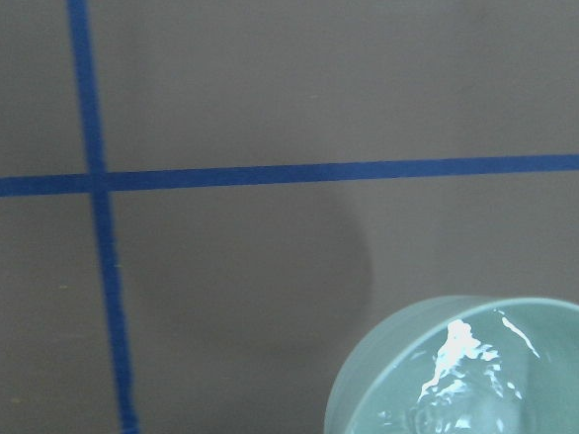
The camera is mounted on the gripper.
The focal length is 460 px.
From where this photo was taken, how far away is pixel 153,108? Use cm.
24.9 cm or so.
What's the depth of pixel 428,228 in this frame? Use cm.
The camera is 27.3 cm from pixel 428,228.
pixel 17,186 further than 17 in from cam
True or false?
False.
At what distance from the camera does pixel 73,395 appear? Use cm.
That's 25.5 cm.
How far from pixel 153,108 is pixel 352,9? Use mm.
Around 123 mm, point to point.
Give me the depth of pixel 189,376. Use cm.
I'd estimate 26.2 cm.
